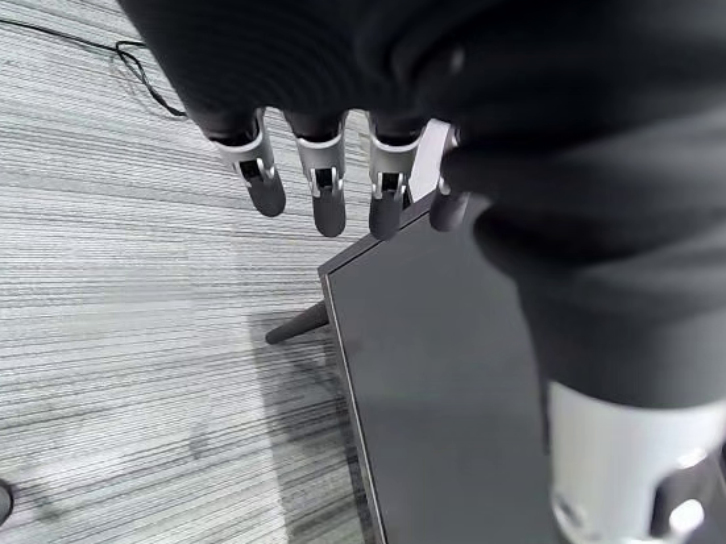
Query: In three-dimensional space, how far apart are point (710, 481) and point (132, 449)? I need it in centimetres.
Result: Around 60.0 centimetres.
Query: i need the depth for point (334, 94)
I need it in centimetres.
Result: Roughly 8.6 centimetres.
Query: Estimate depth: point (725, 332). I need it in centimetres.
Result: Its depth is about 6.0 centimetres.
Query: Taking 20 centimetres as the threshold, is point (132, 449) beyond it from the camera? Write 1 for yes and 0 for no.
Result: 1
